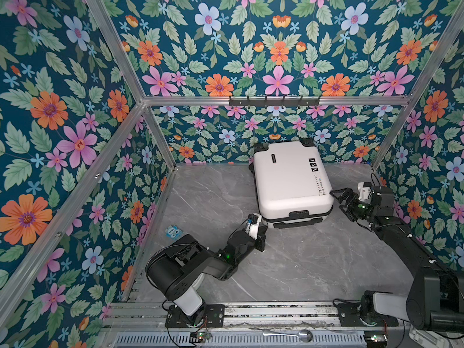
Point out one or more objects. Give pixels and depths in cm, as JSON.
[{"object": "black hook rail", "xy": [284, 101], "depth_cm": 92.4}, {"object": "metal spoon", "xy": [306, 336], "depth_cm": 68.7}]
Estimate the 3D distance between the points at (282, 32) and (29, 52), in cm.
71.5
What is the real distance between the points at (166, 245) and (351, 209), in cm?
77.4
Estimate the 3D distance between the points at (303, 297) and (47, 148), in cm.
91.7
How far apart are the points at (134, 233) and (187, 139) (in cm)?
52.1
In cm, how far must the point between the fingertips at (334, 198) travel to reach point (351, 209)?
10.6
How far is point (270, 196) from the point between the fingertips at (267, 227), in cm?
14.0
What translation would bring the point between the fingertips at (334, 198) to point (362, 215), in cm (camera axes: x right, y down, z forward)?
5.2, 5.0, -12.7
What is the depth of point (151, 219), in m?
1.056
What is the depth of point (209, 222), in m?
1.000
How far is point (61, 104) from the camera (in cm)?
59.2
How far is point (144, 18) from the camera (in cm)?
72.2
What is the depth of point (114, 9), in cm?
70.6
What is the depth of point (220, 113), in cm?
100.7
